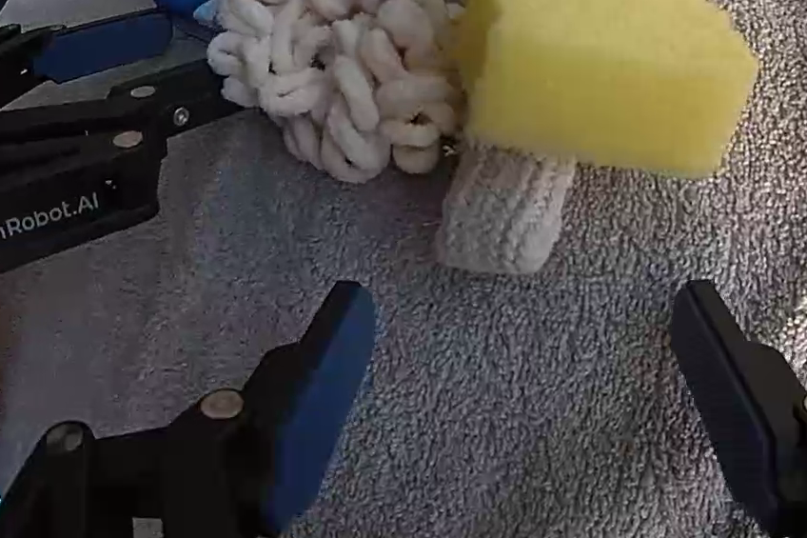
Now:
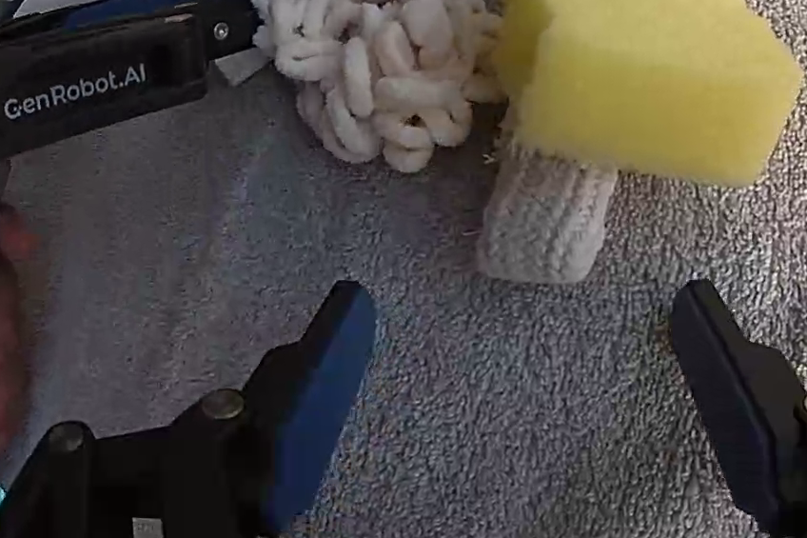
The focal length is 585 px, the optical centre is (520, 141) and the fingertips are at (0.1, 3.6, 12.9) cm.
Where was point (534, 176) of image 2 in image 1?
[491, 168]
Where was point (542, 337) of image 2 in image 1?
[501, 327]
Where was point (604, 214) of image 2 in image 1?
[561, 206]
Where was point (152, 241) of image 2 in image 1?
[126, 236]
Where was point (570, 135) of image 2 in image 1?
[523, 129]
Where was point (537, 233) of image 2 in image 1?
[492, 224]
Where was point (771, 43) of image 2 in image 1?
[732, 36]
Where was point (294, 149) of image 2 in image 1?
[266, 144]
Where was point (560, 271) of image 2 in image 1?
[514, 262]
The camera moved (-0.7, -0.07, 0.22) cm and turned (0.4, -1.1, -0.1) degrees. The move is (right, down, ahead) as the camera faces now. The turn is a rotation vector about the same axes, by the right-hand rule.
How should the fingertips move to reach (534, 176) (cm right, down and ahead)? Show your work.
Same point in image 1: (491, 168)
Lens distortion: small
Corrected for the turn = (491, 168) rotated by (-0.4, 1.1, 0.1) degrees = (502, 172)
Parallax in x = 502 - 534 = -32 px
Pixels from centre = 502 - 520 = -18 px
Depth = (focal length · move right - pixels from centre · move ahead) / parallax = (585 · (-0.7) - (-18) · 0.22) / (-32) = (-409.5 - (-3.96)) / (-32) = -405.54 / (-32) = 12.7 cm
Right of the camera = (x - centre x) · depth / focal length = (534 - 520) · 12.7 / 585 = 0.3 cm
Down from the camera = (y - centre y) · depth / focal length = (176 - 141) · 12.7 / 585 = 0.8 cm
Offset = (right, down, depth) - fingertips = (0.3, 0.8, 12.7) - (0.1, 3.6, 12.9) = (0.2, -2.8, -0.2) cm
Would the fingertips close on that exact spot? no
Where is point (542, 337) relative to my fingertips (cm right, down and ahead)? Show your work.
Same point in image 1: (501, 327)
Lens distortion: too large to triangulate
Estimated depth ≈ 12.6 cm
Right of the camera ≈ 0.5 cm
Down from the camera ≈ 4.4 cm
Offset = (right, down, depth) - fingertips = (0.5, 4.4, 12.6) - (0.1, 3.6, 12.9) = (0.4, 0.8, -0.3) cm
Would the fingertips close on that exact spot? yes
